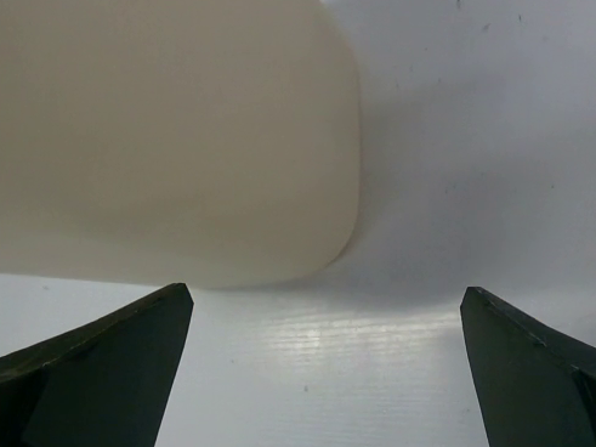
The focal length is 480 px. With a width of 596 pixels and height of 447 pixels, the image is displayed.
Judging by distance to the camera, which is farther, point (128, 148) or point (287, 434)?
point (287, 434)

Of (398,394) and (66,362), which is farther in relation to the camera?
(398,394)

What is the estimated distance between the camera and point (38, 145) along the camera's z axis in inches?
5.03

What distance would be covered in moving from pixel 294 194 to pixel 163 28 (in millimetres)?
108

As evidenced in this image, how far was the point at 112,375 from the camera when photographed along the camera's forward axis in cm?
10.6

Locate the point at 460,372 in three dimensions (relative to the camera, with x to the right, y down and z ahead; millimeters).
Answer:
(89, 81, 250)

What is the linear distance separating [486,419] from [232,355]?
0.231 metres

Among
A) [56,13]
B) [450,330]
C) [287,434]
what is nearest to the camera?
[56,13]

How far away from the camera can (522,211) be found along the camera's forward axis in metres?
0.253

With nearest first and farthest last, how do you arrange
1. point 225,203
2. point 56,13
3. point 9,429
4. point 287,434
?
point 9,429 → point 56,13 → point 225,203 → point 287,434

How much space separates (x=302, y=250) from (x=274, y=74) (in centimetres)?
9.9

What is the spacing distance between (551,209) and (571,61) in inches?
3.43

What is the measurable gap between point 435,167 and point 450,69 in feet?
0.212

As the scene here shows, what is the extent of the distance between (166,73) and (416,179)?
17.5cm

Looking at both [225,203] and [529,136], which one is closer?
[225,203]

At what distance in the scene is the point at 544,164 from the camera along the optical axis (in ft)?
0.828

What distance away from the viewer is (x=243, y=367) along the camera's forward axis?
322 millimetres

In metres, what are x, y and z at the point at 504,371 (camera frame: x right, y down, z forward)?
(0.048, 0.034, 0.106)

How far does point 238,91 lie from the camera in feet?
0.643

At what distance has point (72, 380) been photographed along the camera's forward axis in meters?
0.091

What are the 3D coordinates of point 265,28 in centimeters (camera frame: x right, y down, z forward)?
(-1.4, -8.7, 21.7)

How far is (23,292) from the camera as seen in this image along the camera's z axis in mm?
458

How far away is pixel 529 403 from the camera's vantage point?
3.55 inches
